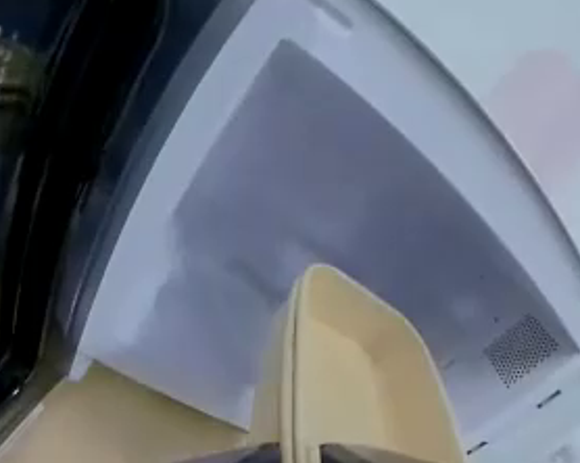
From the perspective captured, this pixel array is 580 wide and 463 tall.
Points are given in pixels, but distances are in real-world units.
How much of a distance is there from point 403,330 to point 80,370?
8.53 inches

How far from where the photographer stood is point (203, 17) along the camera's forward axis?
0.273 ft

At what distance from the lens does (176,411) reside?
202mm

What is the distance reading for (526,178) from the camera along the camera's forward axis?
0.131m

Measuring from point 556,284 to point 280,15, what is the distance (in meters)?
0.203

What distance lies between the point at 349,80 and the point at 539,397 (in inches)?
11.22

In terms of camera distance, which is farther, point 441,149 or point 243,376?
point 243,376

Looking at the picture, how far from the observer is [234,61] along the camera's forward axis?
0.118m

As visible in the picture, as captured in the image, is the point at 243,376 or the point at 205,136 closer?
the point at 205,136

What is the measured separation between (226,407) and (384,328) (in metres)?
0.129

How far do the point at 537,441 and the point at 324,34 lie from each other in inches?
12.87

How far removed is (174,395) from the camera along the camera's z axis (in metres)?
0.197

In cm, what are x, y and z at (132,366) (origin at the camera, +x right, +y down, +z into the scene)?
(-10.9, 8.8, 18.9)

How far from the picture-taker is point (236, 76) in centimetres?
12.2

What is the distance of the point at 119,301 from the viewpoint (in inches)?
6.60

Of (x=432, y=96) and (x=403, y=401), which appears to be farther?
(x=403, y=401)

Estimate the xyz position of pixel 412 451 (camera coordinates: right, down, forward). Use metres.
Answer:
(0.069, 0.123, 0.143)

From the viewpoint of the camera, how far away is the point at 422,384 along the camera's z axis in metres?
0.170

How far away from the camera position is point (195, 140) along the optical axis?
13.1 centimetres

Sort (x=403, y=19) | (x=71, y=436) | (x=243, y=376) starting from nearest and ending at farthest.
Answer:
(x=403, y=19) → (x=71, y=436) → (x=243, y=376)

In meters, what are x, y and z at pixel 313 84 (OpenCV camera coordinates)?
(0.009, -0.060, 0.125)

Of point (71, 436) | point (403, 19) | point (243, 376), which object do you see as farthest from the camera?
point (243, 376)

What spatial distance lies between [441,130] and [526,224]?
0.232ft
